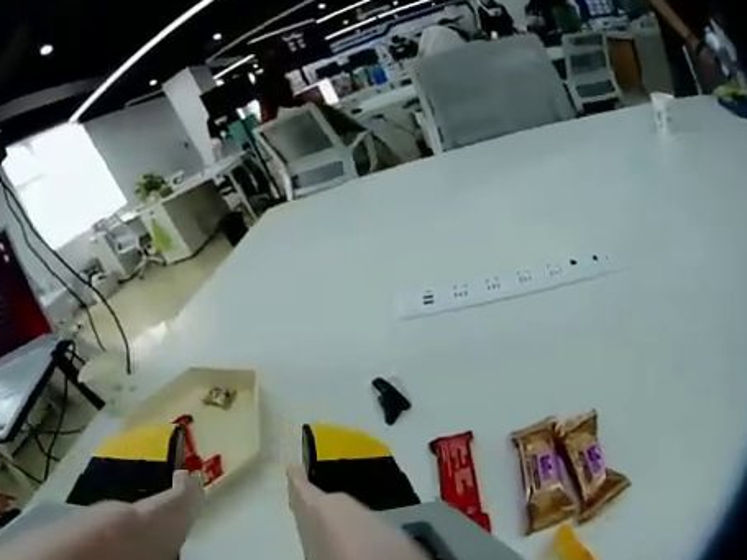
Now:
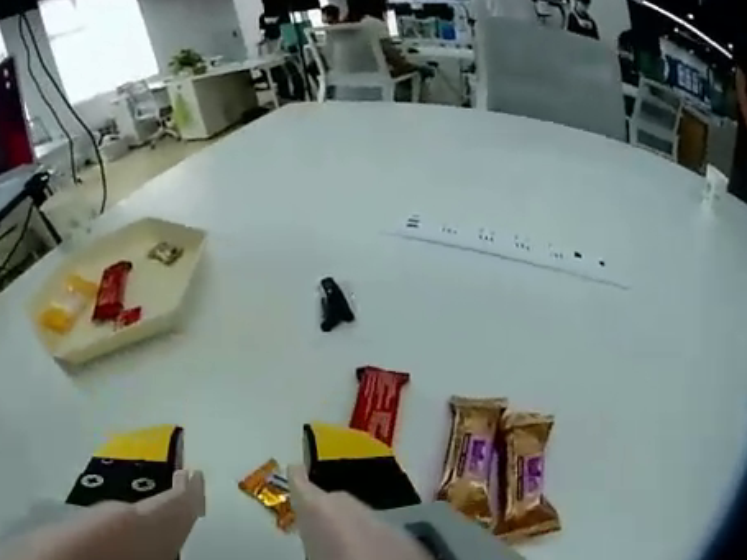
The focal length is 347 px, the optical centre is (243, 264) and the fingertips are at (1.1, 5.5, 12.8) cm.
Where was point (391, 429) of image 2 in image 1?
[474, 481]
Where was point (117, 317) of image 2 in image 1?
[201, 470]
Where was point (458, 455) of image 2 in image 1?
[532, 474]
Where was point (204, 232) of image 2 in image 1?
[252, 371]
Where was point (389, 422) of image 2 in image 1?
[471, 476]
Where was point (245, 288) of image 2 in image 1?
[307, 410]
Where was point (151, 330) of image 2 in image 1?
[238, 474]
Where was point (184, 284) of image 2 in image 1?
[256, 426]
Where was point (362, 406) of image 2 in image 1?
[444, 472]
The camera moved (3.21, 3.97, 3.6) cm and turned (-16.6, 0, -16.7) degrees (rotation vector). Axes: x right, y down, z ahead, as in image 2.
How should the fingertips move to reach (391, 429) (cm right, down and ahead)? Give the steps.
Match in image 1: (474, 481)
Lens distortion: too large to triangulate
Depth by eye ~ 17.1 cm
Right of the camera ~ 8.5 cm
Down from the camera ~ 9.5 cm
Offset = (right, down, depth) - fingertips = (8.5, 9.5, 17.1) - (1.1, 5.5, 12.8) = (7.4, 4.0, 4.3) cm
Between the fingers? no
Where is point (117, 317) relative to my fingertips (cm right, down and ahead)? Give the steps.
Match in image 1: (201, 470)
Lens distortion: too large to triangulate
Depth by eye ~ 31.6 cm
Right of the camera ~ -12.2 cm
Down from the camera ~ 5.1 cm
Offset = (right, down, depth) - fingertips = (-12.2, 5.1, 31.6) - (1.1, 5.5, 12.8) = (-13.3, -0.4, 18.8) cm
Between the fingers? no
